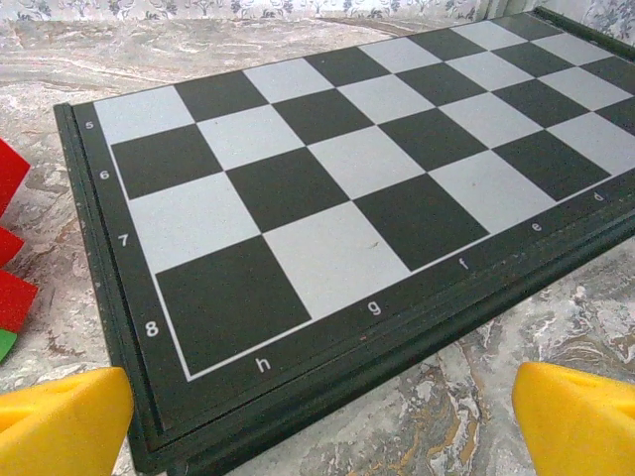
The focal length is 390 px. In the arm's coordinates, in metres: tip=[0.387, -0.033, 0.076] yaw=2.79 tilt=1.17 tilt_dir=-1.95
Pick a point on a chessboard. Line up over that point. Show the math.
Chessboard: pixel (303, 222)
Spot straight below the gripper: (316, 447)
Gap right in the image: about -0.006 m
Gap up in the image: about 0.068 m
Image right, in the arm's axes = (cos(yaw), sin(yaw)) = (cos(2.79), sin(2.79)) = (-0.939, 0.344)
Image up, in the arm's axes = (-sin(yaw), cos(yaw)) = (-0.344, -0.939)
Move = gap right * image right + gap up * image up = -0.006 * (-0.939, 0.344) + 0.068 * (-0.344, -0.939) = (-0.018, -0.066) m
Target = tip + move = (0.387, -0.033) + (-0.018, -0.066) = (0.369, -0.099) m
Distance to move = sqrt((-0.018)^2 + (-0.066)^2) = 0.068 m
Already lined up (within 0.02 m)? 0.068 >= 0.02, so no
